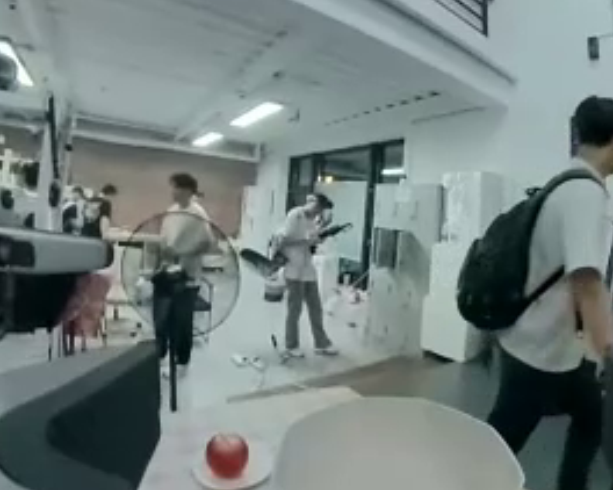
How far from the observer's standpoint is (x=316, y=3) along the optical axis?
1771 mm

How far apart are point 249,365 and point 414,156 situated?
2.992 meters

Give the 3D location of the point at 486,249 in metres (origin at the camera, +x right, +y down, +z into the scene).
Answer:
(0.593, 0.030, 1.079)

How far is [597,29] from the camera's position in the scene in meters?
2.089

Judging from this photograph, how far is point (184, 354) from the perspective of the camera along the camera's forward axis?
331.2cm

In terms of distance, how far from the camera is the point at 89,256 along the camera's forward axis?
0.282 m

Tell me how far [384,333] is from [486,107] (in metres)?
2.730

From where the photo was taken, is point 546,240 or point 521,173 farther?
point 521,173

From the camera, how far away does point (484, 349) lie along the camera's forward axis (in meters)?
3.062

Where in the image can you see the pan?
(398,470)

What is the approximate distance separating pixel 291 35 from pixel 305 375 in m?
3.043

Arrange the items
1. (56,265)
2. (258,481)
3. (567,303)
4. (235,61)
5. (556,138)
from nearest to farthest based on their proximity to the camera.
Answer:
(56,265) < (258,481) < (567,303) < (556,138) < (235,61)

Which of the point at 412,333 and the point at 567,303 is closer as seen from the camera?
the point at 567,303

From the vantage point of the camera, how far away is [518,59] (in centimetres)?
279.1

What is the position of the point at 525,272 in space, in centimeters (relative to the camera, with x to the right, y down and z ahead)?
(67.5, 10.8, 97.3)

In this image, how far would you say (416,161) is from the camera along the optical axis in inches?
158.41

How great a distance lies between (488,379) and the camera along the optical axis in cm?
261.9

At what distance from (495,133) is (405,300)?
1998 millimetres
